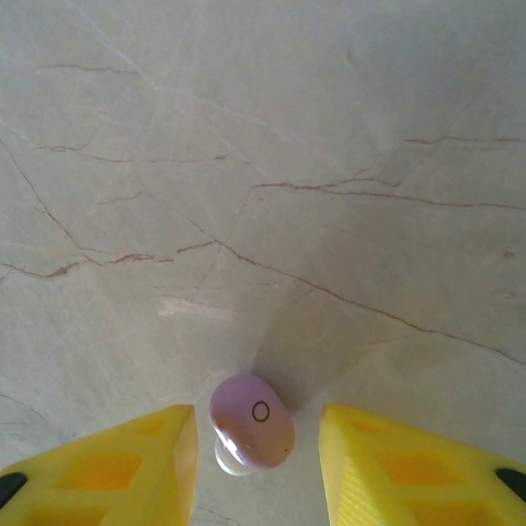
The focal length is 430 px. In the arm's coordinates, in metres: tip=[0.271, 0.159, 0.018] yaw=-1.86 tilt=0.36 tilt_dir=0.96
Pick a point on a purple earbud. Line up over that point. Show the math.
Purple earbud: pixel (251, 435)
Going straight down, the gripper lands at: (257, 426)
Offset right in the image ≈ -0.001 m
Offset up in the image ≈ -0.002 m
Image right, in the arm's axes = (cos(yaw), sin(yaw)) = (cos(-1.86), sin(-1.86)) = (-0.285, -0.958)
Image up, in the arm's axes = (-sin(yaw), cos(yaw)) = (0.958, -0.285)
Move = offset right × image right + offset up × image up = -0.001 × (-0.285, -0.958) + (-0.002) × (0.958, -0.285) = (-0.002, 0.002) m
Goal = tip + move = (0.271, 0.159) + (-0.002, 0.002) = (0.269, 0.161) m
Length of the move = √((-0.002)² + 0.002²) = 0.003 m
Lined up already (within 0.02 m)? 0.003 < 0.02, so yes
